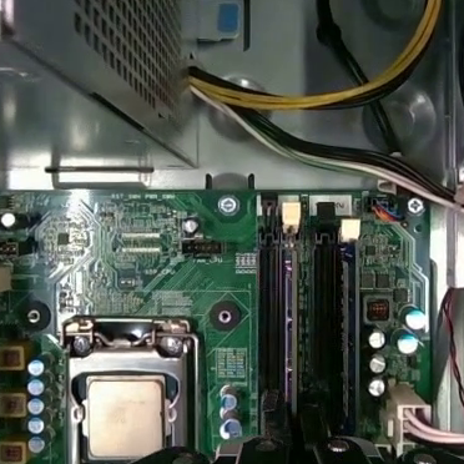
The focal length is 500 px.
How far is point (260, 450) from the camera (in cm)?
10.8
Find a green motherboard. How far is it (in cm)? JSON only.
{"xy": [56, 336], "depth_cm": 19.2}
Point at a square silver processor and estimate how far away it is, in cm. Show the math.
Position in the image: (126, 406)
Edges: (85, 417), (165, 417)
Span in the image = 165 − 85 = 80 px
Actual span ≈ 3.0 cm
Distance = focal length × actual span / span in the image = 500 × 3.0 / 80 = 18.8 cm
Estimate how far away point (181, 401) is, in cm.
18.8
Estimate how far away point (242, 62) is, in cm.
20.4
